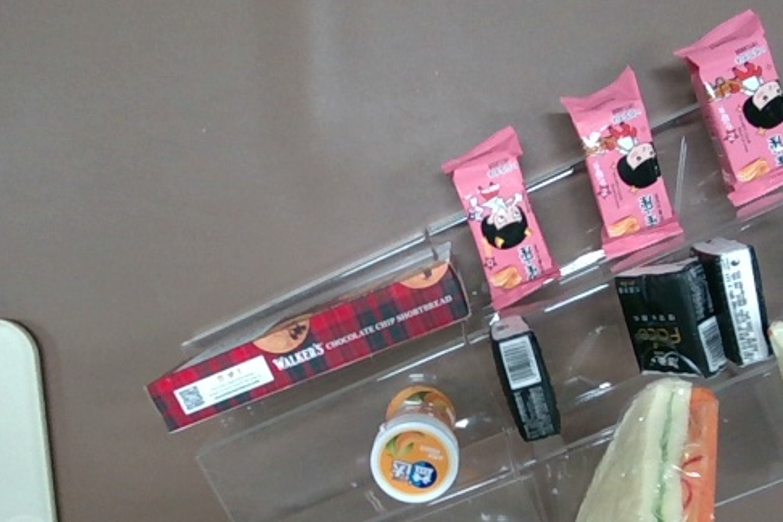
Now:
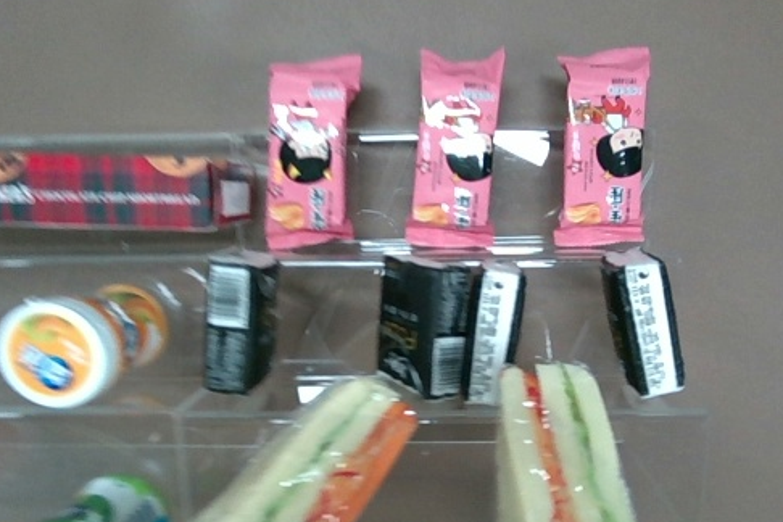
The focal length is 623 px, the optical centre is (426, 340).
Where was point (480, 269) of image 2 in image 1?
[708, 256]
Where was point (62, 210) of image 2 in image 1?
[348, 350]
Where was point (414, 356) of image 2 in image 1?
[682, 347]
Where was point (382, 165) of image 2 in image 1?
[546, 203]
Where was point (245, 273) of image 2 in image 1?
[526, 338]
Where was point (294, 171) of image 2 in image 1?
[499, 241]
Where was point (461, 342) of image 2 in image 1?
[714, 320]
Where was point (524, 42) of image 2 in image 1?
[626, 50]
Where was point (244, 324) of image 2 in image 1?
[538, 378]
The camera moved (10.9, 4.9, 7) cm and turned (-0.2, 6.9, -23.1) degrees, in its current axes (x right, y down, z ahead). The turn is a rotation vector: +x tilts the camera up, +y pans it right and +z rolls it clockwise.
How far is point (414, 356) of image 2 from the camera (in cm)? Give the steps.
Same point in image 1: (682, 347)
Lens distortion: small
With the camera's turn undone = (682, 347) rotated by (0.2, -6.9, 23.1) degrees = (578, 426)
Shift in x = 578 - 414 = 164 px
Pixels from centre = 578 - 426 = 152 px
Depth = (focal length · move right - pixels from centre · move ahead) / shift = (623 · 10.9 - 152 · 7) / 164 = (6790.7 - 1064) / 164 = 5726.7 / 164 = 34.9 cm
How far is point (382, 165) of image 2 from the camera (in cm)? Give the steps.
Same point in image 1: (546, 203)
Lens distortion: small
With the camera's turn undone = (546, 203) rotated by (0.2, -6.9, 23.1) degrees = (515, 246)
Shift in x = 515 - 382 = 133 px
Pixels from centre = 515 - 426 = 89 px
Depth = (focal length · move right - pixels from centre · move ahead) / shift = (623 · 10.9 - 89 · 7) / 133 = (6790.7 - 623) / 133 = 6167.7 / 133 = 46.4 cm
